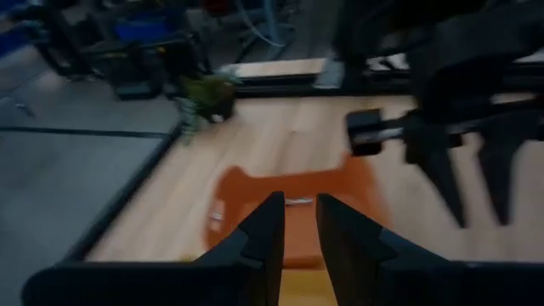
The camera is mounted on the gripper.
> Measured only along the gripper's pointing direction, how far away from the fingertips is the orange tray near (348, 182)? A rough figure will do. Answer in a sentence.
The fingertips would come level with the orange tray near (348, 182) after a forward move of 0.25 meters.
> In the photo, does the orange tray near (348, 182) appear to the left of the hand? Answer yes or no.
No.
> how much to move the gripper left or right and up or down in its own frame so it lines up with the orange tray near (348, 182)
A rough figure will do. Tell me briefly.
Move the gripper 0.09 meters right and 0.11 meters down.
